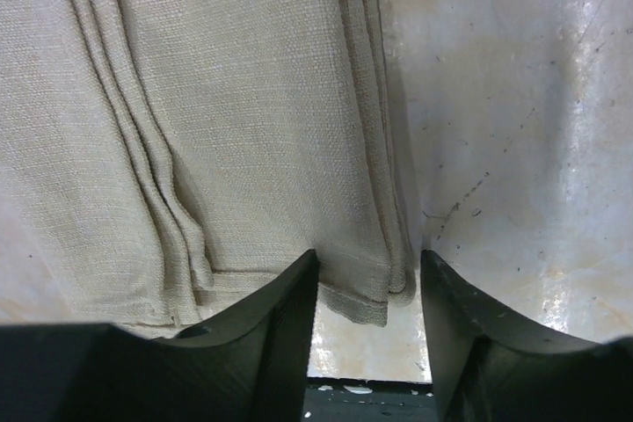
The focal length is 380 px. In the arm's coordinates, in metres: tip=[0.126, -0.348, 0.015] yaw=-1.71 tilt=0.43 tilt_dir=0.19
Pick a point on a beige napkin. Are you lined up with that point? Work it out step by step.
Beige napkin: at (191, 142)
Spot straight below the gripper: (369, 260)
Offset right in the picture: about -0.065 m
Offset up in the picture: about 0.044 m
Picture right, in the arm's axes = (cos(yaw), sin(yaw)) = (cos(-1.71), sin(-1.71)) = (-0.139, -0.990)
Picture up, in the arm's axes = (-sin(yaw), cos(yaw)) = (0.990, -0.139)
Move = offset right * picture right + offset up * picture up = -0.065 * (-0.139, -0.990) + 0.044 * (0.990, -0.139) = (0.053, 0.058) m
Goal = tip + move = (0.126, -0.348) + (0.053, 0.058) = (0.179, -0.290) m
Distance to move = sqrt(0.053^2 + 0.058^2) = 0.079 m
Lined up (within 0.02 m)? 0.079 >= 0.02, so no
